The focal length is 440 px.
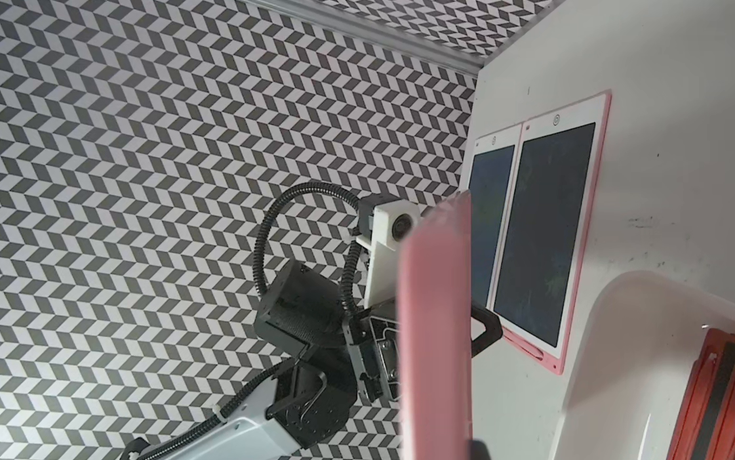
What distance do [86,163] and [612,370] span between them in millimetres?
799

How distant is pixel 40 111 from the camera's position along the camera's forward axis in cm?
73.3

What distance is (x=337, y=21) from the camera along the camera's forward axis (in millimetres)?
808

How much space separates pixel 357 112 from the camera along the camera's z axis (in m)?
0.833

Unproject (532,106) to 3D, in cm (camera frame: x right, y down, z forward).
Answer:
(22.0, -15.2, 56.1)

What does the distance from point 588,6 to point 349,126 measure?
46.2cm

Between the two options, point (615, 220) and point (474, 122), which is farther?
point (474, 122)

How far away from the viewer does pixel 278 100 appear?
2.640 feet

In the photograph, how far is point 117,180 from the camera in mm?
765

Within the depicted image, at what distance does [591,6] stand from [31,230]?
86.6 centimetres

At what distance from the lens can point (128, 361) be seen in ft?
2.598

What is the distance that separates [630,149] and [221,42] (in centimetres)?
67.6

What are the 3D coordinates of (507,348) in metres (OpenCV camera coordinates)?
(0.164, 0.127, 0.509)

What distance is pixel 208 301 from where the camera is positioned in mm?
811

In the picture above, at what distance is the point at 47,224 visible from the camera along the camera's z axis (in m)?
0.750

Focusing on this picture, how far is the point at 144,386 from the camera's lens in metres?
0.801

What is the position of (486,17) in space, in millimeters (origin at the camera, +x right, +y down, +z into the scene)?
(194, -319, 682)

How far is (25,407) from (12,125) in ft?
1.379

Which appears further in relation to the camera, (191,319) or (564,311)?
(191,319)

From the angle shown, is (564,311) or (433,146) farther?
(433,146)

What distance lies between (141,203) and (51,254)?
5.98 inches
